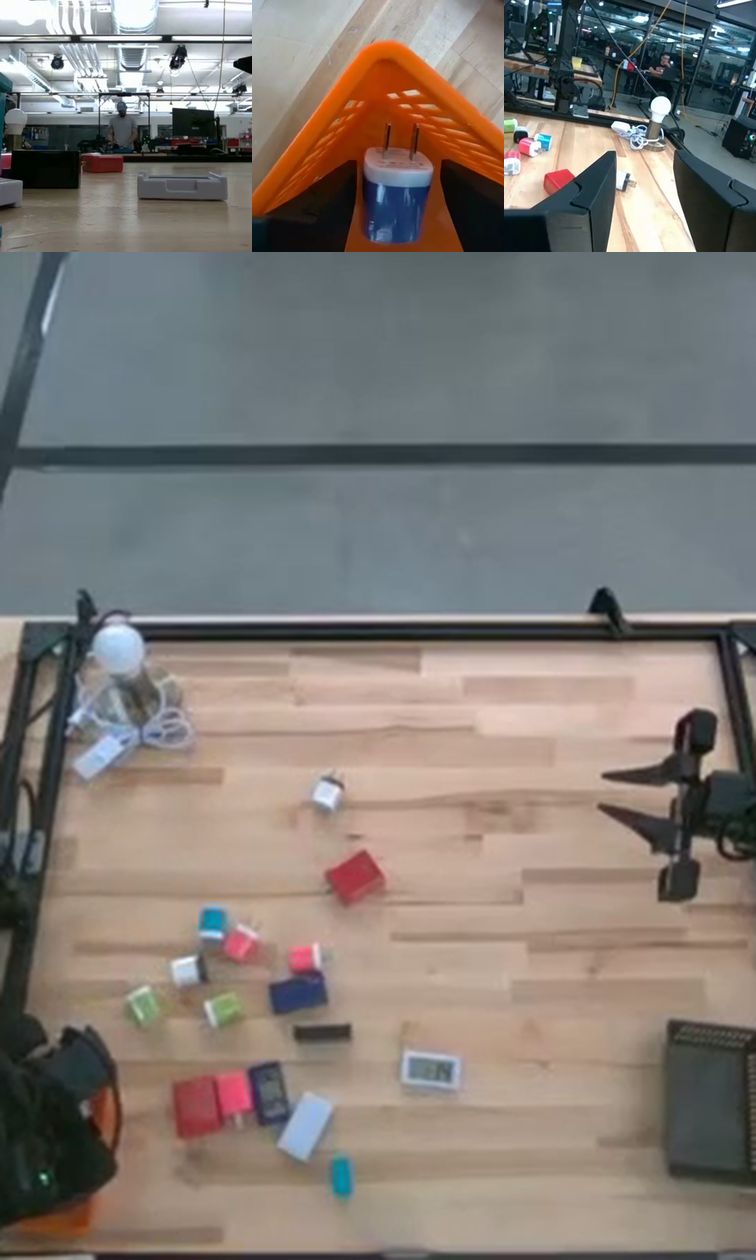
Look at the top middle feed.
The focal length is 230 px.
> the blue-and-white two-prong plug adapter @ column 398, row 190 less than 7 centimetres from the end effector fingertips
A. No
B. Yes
B.
